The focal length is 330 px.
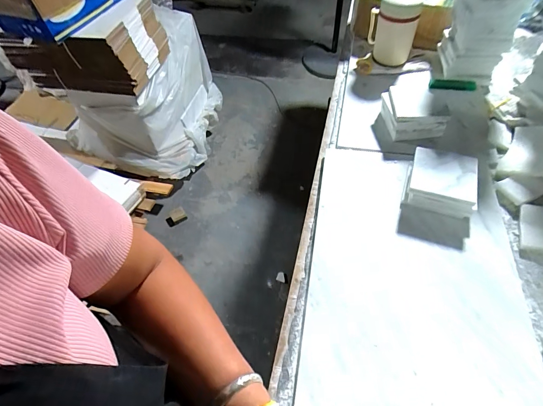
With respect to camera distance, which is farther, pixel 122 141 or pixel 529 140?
pixel 122 141

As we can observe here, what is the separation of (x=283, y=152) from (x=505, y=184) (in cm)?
114.4

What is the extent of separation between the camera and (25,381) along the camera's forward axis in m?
0.151

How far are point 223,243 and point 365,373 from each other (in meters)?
1.079

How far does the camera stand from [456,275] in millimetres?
492

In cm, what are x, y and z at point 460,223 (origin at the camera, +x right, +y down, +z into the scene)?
(30.8, 3.3, 53.8)

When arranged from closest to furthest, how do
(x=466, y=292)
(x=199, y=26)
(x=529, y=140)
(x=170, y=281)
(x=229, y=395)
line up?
(x=229, y=395)
(x=170, y=281)
(x=466, y=292)
(x=529, y=140)
(x=199, y=26)

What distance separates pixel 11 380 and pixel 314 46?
5.820ft

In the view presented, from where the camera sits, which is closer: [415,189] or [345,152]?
[415,189]

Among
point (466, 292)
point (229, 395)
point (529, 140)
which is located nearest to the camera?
point (229, 395)

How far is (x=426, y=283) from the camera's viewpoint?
487 millimetres

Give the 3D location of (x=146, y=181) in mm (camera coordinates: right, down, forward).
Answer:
(-571, -100, 1503)

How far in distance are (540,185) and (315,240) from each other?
39.2 cm

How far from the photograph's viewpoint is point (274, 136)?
5.722 ft

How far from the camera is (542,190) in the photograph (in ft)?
1.826

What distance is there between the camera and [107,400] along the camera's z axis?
0.181 meters

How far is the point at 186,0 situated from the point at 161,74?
72.8cm

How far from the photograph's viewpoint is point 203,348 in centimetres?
30.6

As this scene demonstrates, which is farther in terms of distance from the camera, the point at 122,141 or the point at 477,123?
the point at 122,141

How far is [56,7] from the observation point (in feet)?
3.061

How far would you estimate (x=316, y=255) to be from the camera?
0.532m

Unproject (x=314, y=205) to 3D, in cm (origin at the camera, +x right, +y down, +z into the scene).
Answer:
(7.9, 0.5, 60.9)

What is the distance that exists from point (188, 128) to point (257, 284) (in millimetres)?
842
